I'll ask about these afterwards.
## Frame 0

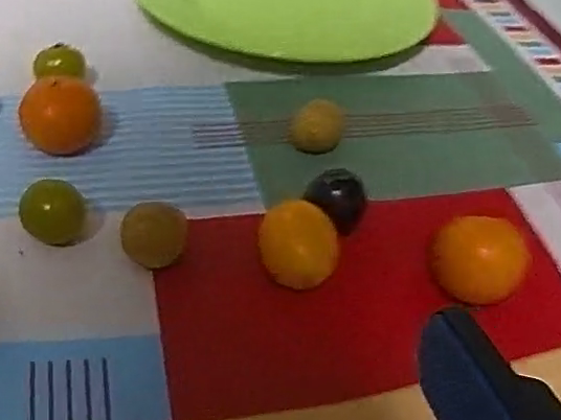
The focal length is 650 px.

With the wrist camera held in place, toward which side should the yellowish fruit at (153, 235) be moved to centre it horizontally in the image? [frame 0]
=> Right
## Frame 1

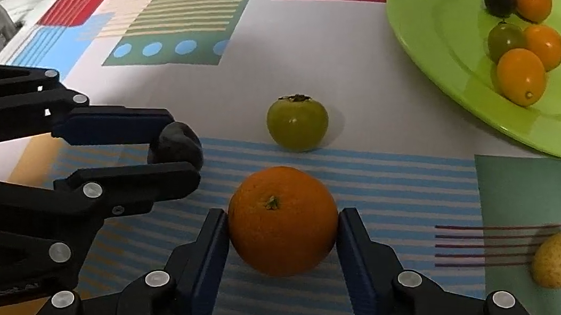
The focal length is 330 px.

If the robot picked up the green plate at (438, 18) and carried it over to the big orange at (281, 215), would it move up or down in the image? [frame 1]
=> Down
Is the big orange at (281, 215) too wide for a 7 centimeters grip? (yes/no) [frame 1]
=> No
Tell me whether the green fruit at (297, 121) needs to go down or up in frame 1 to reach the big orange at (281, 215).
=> Down
